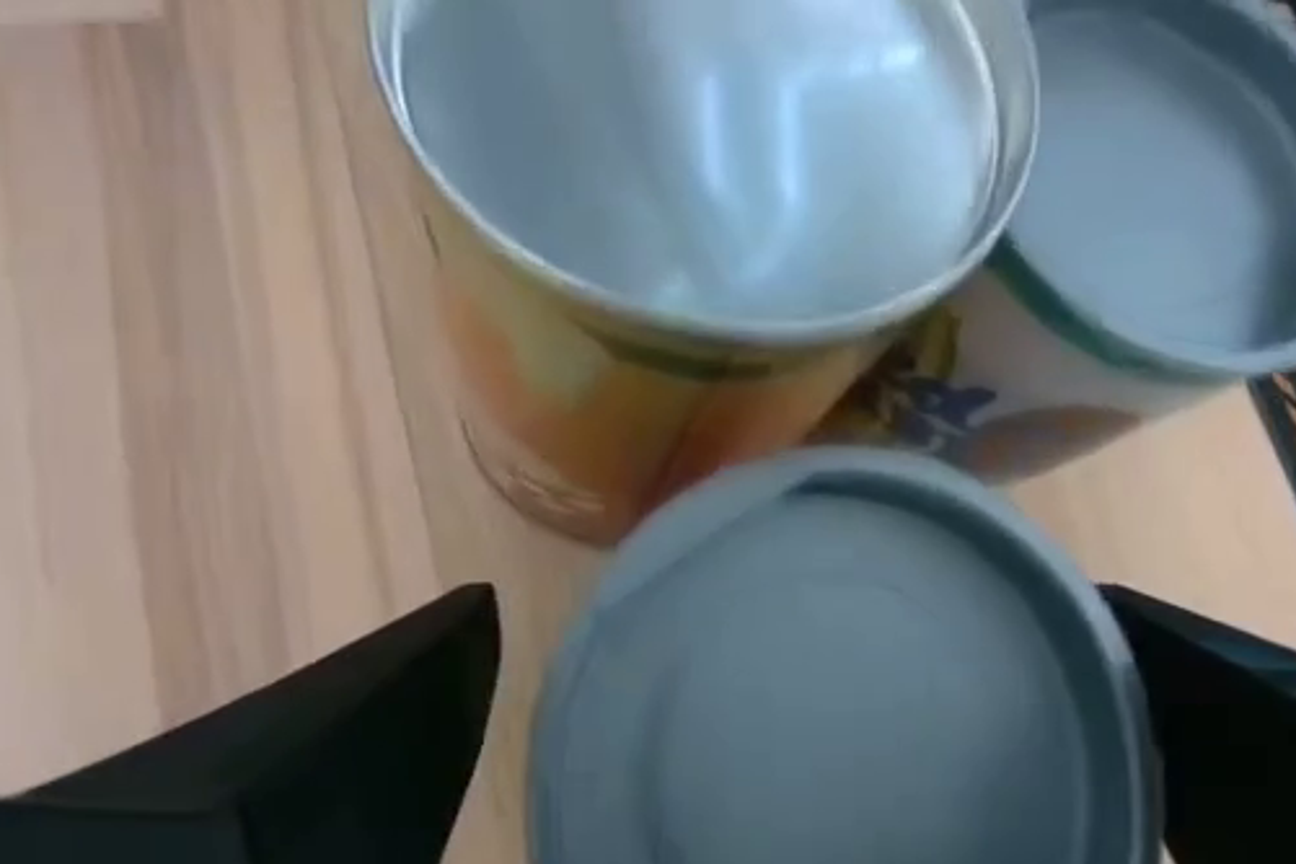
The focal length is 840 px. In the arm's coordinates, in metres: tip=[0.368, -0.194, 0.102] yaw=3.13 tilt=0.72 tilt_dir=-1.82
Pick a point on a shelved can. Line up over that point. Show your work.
Shelved can: at (847, 699)
Going straight down, the gripper lands at: (805, 613)
Offset right in the image: about -0.002 m
Offset up in the image: about -0.013 m
Image right, in the arm's axes = (cos(yaw), sin(yaw)) = (cos(3.13), sin(3.13)) = (-1.000, 0.012)
Image up, in the arm's axes = (-sin(yaw), cos(yaw)) = (-0.012, -1.000)
Move = offset right * image right + offset up * image up = -0.002 * (-1.000, 0.012) + (-0.013) * (-0.012, -1.000) = (0.002, 0.013) m
New position = tip + move = (0.368, -0.194) + (0.002, 0.013) = (0.370, -0.181) m
Length of the move = sqrt(0.002^2 + 0.013^2) = 0.013 m
Lined up before moving (within 0.02 m)? 0.013 < 0.02, so yes
